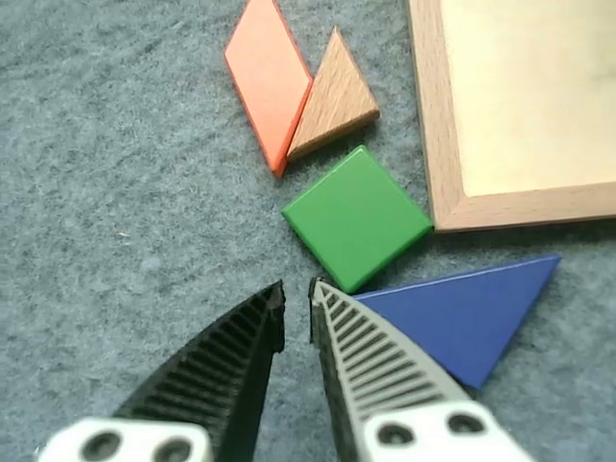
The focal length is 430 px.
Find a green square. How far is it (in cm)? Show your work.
Location: (356, 217)
Edges: (321, 177), (391, 261)
Apparent span = sqrt((391 - 321)^2 + (261 - 177)^2) = 109 px
Actual span: about 3.5 cm
Distance from the camera = focal length * actual span / apparent span = 430 * 3.5 / 109 = 13.8 cm
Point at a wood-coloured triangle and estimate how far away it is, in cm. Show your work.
Location: (334, 96)
Edges: (310, 93), (377, 118)
Apparent span = sqrt((377 - 310)^2 + (118 - 93)^2) = 72 px
Actual span: about 2.4 cm
Distance from the camera = focal length * actual span / apparent span = 430 * 2.4 / 72 = 14.3 cm
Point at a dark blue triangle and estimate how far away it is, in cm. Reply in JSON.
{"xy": [462, 312], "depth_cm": 12.9}
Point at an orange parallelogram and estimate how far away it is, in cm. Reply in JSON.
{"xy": [268, 78], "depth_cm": 15.1}
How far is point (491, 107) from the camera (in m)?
0.14
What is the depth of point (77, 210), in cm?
16.7
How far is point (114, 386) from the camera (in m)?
0.15
